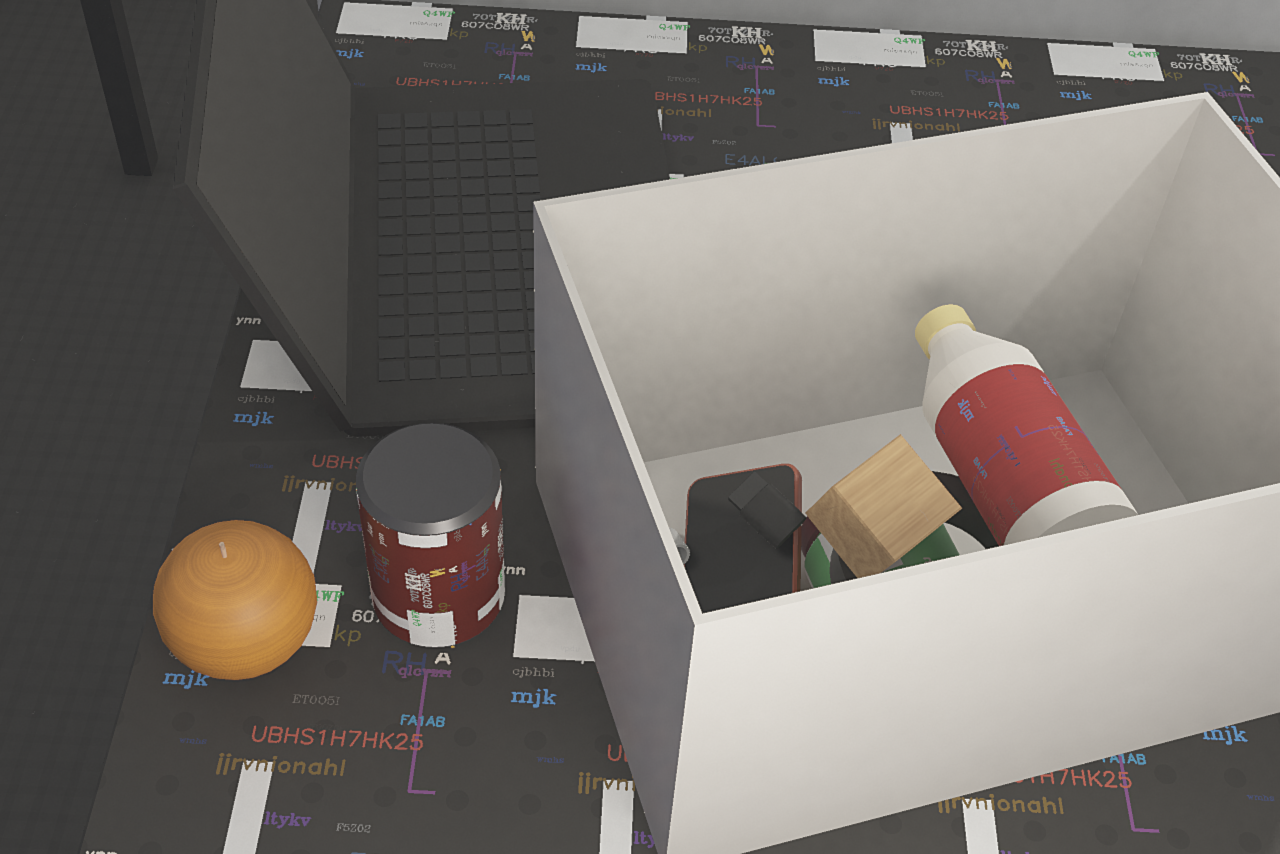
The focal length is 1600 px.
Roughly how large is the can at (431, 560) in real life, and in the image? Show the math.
Physical size: about 12.5 cm
Edges: (425, 423), (436, 647)
Size in pixels = sqrt((436 - 425)^2 + (647 - 423)^2) = 224 px
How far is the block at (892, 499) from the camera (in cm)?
79.3
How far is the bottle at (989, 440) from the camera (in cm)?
78.1
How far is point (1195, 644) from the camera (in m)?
0.782
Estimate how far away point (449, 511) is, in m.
0.804
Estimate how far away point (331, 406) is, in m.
0.952
